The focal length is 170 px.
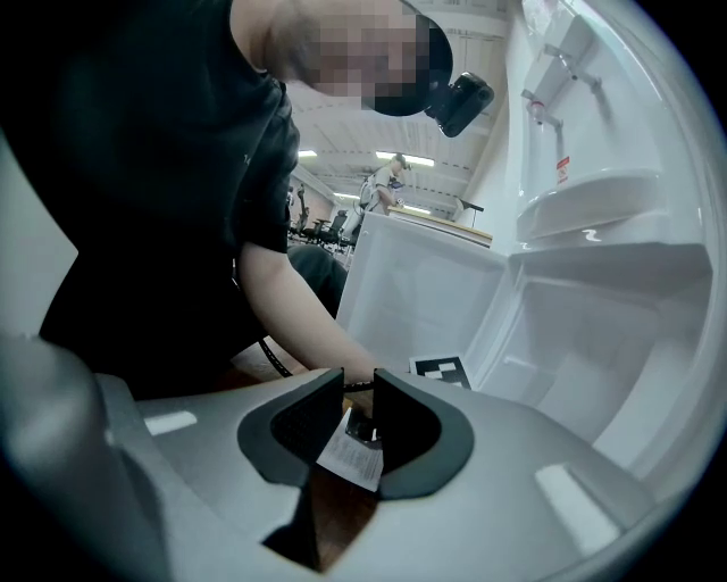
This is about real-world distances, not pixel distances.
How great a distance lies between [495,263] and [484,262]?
2.1 cm

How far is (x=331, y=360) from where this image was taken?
0.699 ft

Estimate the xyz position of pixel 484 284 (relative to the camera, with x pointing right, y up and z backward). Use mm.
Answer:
(230, 6, -282)

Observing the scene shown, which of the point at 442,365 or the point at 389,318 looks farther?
the point at 389,318

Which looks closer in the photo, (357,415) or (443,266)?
(357,415)

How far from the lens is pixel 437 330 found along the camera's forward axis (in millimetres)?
327

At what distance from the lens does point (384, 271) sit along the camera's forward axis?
0.32 m

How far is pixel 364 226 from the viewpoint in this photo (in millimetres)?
300

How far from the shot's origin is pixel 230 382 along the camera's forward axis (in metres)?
0.26

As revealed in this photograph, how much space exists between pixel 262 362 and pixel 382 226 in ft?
1.32

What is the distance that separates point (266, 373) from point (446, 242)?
46.0cm

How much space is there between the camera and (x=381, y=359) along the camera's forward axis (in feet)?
1.16

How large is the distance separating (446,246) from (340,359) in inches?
10.23

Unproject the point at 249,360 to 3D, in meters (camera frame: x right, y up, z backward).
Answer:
(-0.268, -0.173, -0.342)

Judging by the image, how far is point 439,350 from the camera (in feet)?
1.09

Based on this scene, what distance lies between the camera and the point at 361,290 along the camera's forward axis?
333 millimetres

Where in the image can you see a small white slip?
[352, 455]

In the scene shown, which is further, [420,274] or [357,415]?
[420,274]
